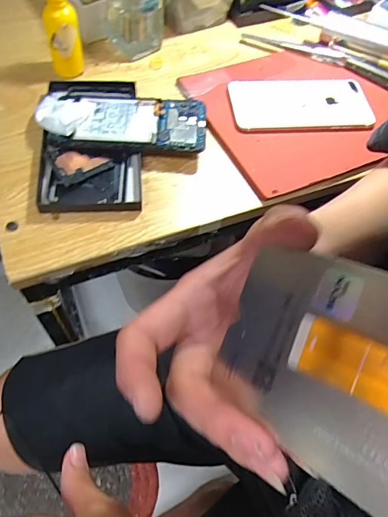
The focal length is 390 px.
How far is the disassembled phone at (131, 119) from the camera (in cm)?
39.9
